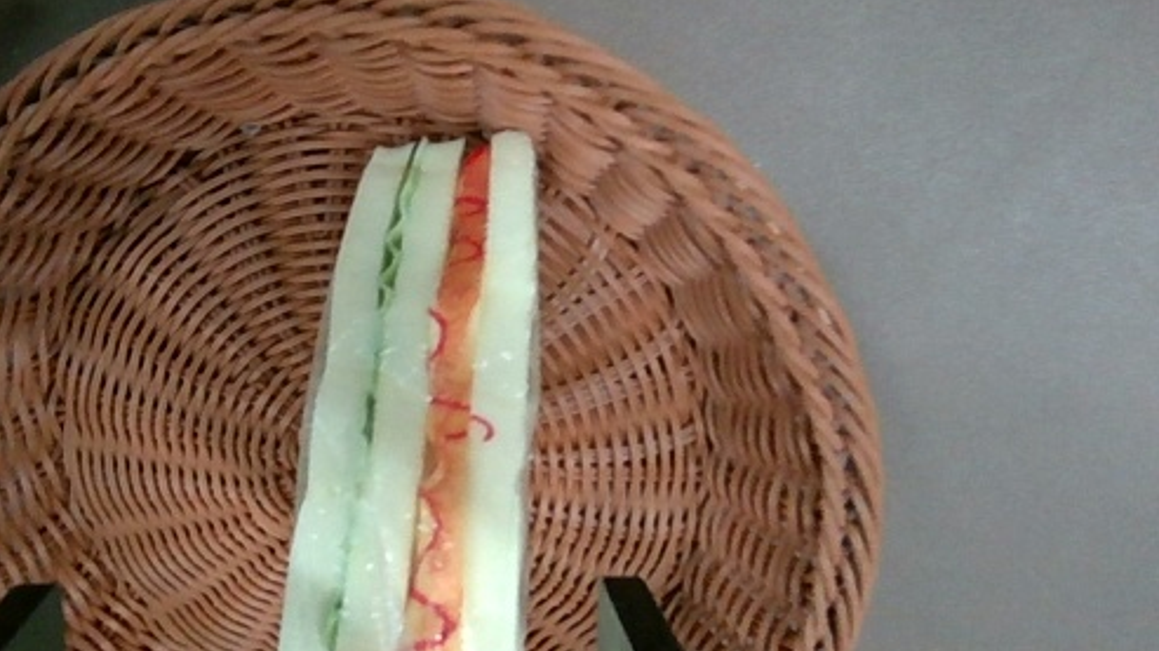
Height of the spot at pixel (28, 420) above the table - 1.8 centimetres
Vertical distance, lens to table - 27.8 centimetres
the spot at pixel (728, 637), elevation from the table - 3.4 centimetres
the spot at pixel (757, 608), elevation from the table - 3.9 centimetres
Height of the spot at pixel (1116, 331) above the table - 0.0 centimetres
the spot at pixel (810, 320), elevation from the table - 5.5 centimetres
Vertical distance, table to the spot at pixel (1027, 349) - 0.0 centimetres
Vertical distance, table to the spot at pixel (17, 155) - 4.9 centimetres
